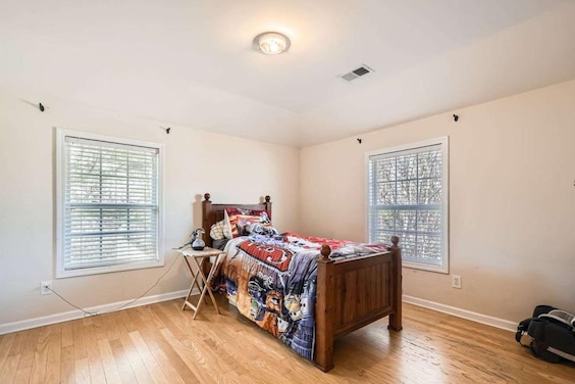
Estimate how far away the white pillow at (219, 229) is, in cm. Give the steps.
Endpoints: (209, 232), (230, 232)
True size ~ 26.7 cm
Size in the image = 230 - 209 = 21 px
Focal length ~ 280 px
Distance = focal length * true size / size in the image = 280 * 26.7 / 21 = 356.0 cm
